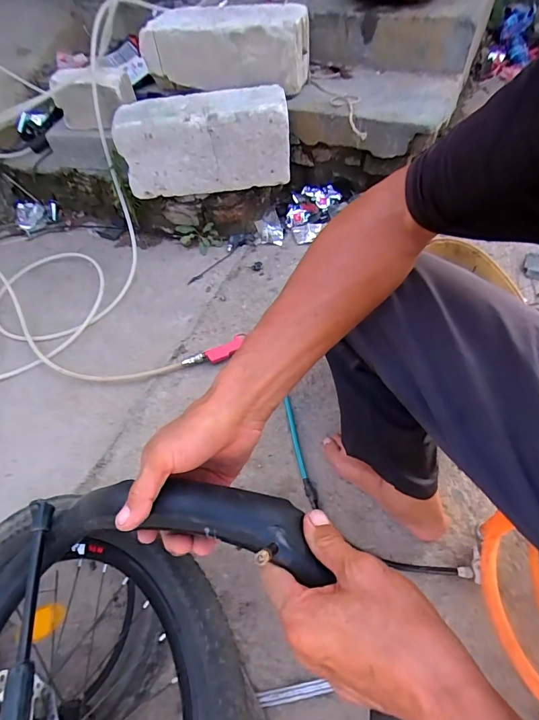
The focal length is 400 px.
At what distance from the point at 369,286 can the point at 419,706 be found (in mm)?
291

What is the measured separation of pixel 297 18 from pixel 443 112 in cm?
41.9

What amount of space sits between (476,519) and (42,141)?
5.159 ft

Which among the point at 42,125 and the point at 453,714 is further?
the point at 42,125

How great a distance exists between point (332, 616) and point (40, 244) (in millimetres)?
1327

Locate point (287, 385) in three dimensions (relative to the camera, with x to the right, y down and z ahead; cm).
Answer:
(1.6, 2.3, 35.8)

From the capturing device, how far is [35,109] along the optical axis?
1218mm

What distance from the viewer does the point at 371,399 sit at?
1.652ft

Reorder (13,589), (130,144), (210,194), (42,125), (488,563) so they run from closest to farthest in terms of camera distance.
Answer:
(13,589), (488,563), (130,144), (210,194), (42,125)

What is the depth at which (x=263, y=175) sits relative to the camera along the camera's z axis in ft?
3.44

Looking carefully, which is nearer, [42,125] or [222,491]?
[222,491]

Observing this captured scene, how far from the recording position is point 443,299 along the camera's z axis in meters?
0.41

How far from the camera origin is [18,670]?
1.273 feet

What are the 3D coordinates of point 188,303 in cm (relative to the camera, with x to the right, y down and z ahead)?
(-21.0, -14.6, 103.3)

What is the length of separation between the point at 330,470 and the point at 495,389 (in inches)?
16.32

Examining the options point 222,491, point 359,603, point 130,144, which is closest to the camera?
point 359,603

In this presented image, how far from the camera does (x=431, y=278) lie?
411mm

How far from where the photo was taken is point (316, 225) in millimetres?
1120

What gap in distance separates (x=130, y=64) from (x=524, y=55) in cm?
156.0

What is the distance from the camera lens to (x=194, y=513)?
1.012 ft

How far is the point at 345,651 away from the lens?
22.4 centimetres

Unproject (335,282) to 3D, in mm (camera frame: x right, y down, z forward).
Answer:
(59, -69, 355)

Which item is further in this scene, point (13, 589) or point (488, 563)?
point (488, 563)
